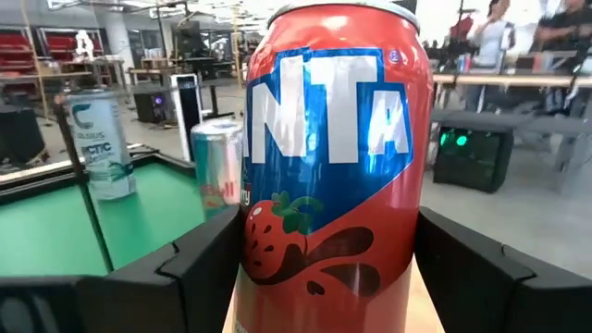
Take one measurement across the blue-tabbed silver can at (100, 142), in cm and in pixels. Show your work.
Actual size ≈ 15.3 cm
Edges: (88, 90), (113, 198)
Size in the image = √((113 - 88)² + (198 - 90)²) = 111 px
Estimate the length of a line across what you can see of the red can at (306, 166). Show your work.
Actual size ≈ 5.5 cm
Edges: (244, 163), (422, 173)
Size in the image = √((422 - 244)² + (173 - 163)²) = 178 px
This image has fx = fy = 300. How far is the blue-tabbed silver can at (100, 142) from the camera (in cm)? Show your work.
Depth = focal length · actual size / size in the image = 300 · 15.3 / 111 = 41.4 cm
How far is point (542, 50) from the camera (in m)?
2.983
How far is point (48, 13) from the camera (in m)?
3.638
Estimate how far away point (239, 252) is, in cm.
9.7
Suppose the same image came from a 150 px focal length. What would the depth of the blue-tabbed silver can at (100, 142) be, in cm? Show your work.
Depth = focal length · actual size / size in the image = 150 · 15.3 / 111 = 20.7 cm
